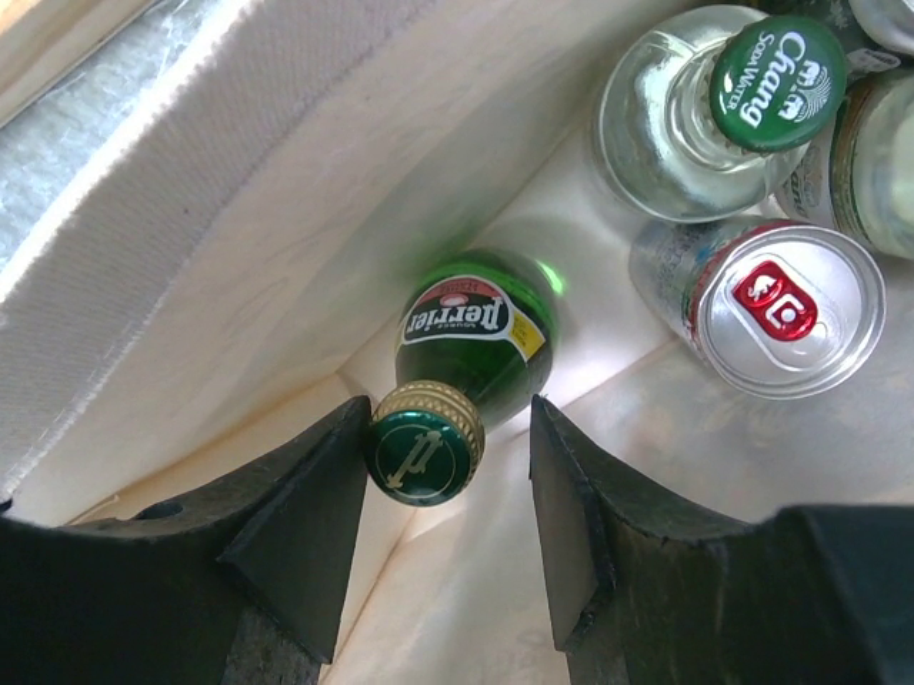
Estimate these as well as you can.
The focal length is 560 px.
1. Swiping the silver can at column 776, row 300 away from the gripper: left or right, from the camera's view?
right
2. If this photo were mirrored left-to-right, would the green Perrier bottle at column 477, row 328 then appear to the right of the silver can at column 776, row 300?
yes
